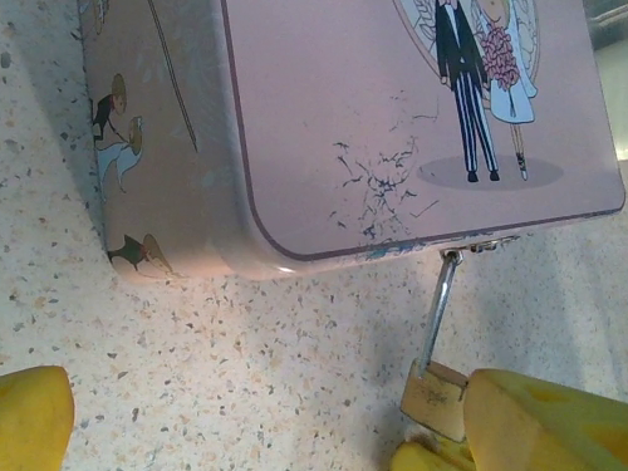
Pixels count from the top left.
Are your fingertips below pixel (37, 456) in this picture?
no
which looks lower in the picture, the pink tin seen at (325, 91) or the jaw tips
the jaw tips
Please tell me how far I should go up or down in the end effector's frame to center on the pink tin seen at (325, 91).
0.045 m up
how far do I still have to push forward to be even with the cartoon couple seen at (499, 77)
0.121 m
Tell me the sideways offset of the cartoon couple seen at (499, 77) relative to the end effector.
0.087 m right
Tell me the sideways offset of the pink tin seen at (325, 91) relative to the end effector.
0.014 m right
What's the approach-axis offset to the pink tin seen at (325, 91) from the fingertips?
0.057 m
